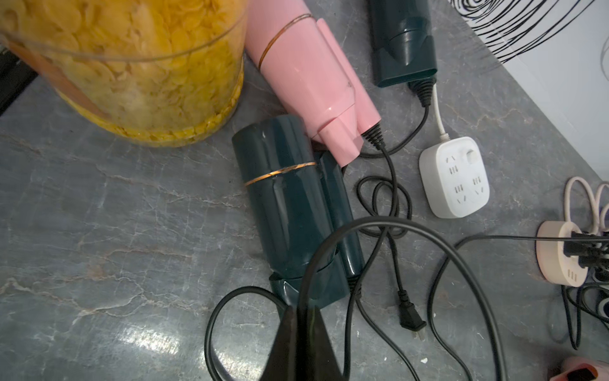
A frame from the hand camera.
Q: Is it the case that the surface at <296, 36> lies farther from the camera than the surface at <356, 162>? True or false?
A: False
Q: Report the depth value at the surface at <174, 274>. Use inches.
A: 7.2 inches
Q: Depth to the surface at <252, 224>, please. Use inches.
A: 8.3 inches
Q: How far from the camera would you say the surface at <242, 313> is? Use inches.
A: 7.9 inches
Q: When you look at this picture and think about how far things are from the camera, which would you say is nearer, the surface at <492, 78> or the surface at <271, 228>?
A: The surface at <271, 228>
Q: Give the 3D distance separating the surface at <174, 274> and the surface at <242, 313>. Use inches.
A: 2.7 inches
